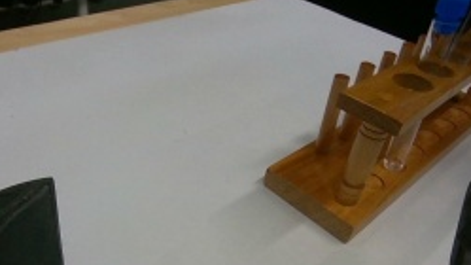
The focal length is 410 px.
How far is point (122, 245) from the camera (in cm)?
22.7
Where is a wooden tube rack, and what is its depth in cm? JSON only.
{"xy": [333, 180], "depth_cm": 26.3}
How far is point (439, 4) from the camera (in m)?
0.222
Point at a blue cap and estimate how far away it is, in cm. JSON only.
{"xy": [453, 4], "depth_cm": 21.7}
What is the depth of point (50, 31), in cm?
47.3
